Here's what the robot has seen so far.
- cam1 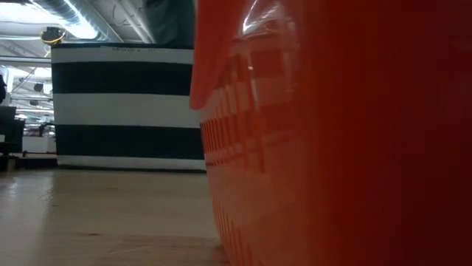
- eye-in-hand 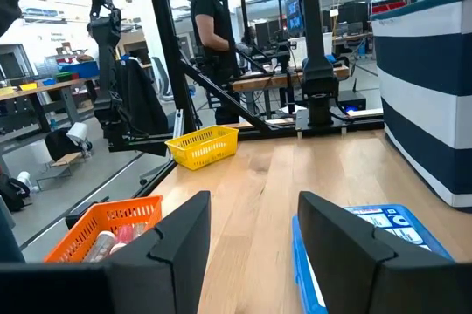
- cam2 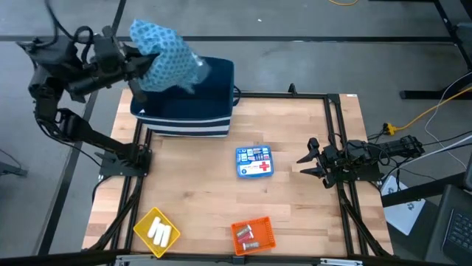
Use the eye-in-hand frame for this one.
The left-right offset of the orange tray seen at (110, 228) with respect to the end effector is 7.7 inches to the left.
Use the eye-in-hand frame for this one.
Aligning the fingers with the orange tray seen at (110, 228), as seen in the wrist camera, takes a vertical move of 7.8 inches down.
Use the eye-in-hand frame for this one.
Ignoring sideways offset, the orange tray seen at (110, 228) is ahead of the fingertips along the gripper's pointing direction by 10.6 inches.
